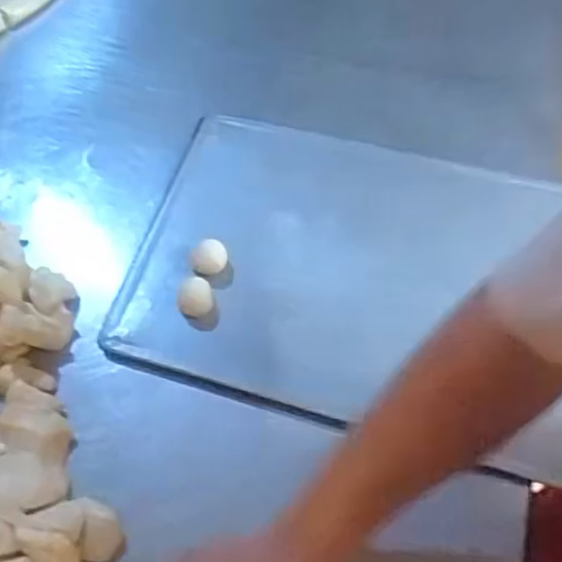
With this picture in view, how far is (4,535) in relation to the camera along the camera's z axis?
1.581 feet

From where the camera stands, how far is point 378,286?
2.459 ft

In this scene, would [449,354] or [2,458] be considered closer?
[449,354]

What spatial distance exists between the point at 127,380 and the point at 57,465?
9.9 centimetres

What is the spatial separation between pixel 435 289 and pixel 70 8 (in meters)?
0.632

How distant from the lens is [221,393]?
1.933ft

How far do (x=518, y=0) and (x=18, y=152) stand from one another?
38.66 inches

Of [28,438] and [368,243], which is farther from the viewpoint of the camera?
[368,243]

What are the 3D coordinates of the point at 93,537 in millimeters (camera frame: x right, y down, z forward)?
(-152, 208, 505)

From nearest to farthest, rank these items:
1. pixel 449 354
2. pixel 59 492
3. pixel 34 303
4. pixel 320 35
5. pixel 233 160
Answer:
pixel 449 354 → pixel 59 492 → pixel 34 303 → pixel 233 160 → pixel 320 35

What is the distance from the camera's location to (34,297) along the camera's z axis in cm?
59.8

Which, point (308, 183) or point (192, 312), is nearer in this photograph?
point (192, 312)

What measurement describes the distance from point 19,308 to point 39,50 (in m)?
0.431

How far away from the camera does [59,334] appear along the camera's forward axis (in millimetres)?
595

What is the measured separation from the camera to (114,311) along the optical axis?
61.5 centimetres

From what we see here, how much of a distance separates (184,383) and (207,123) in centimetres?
30.6

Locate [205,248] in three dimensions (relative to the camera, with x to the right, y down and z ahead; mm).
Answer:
(-76, -33, 625)

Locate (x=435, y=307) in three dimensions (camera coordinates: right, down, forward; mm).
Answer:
(175, 30, 753)

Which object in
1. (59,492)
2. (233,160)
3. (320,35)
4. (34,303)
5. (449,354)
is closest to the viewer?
(449,354)

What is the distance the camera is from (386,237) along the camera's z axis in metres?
0.741

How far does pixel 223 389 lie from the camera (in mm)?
589

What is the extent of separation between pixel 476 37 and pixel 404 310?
0.759 m

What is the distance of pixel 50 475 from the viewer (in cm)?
51.9
